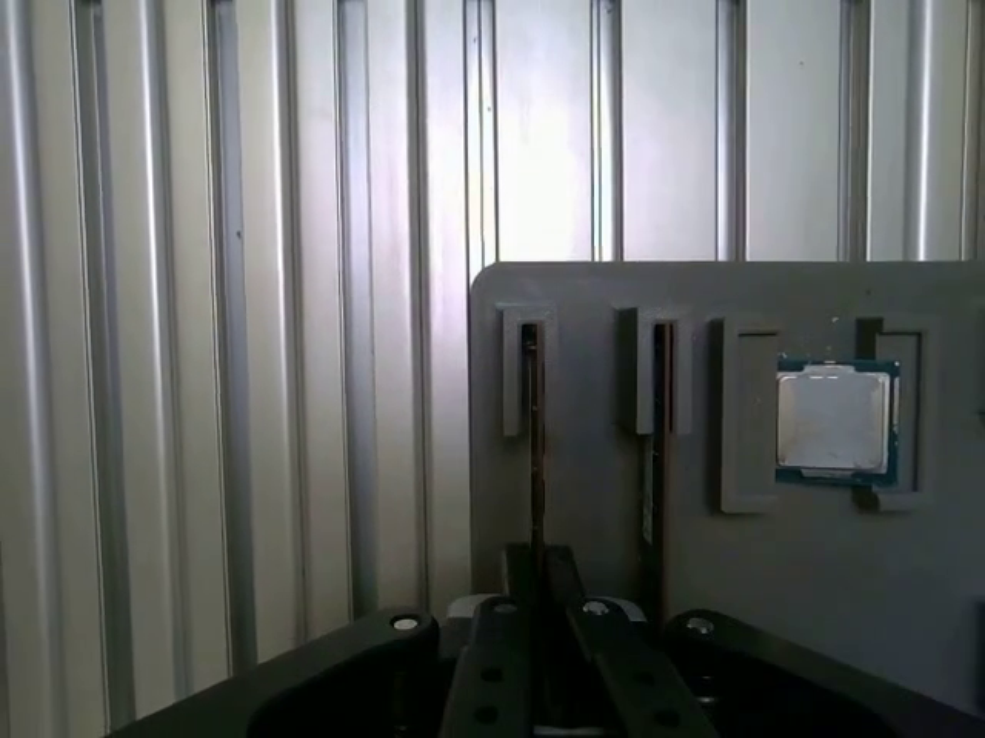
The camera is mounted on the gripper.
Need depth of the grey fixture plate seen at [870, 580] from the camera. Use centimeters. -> ~18.9 cm
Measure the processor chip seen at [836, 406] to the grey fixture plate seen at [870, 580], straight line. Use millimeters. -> ~60 mm
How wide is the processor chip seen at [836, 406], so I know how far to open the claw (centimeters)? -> ~3.3 cm
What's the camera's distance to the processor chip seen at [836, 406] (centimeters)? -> ~17.7 cm
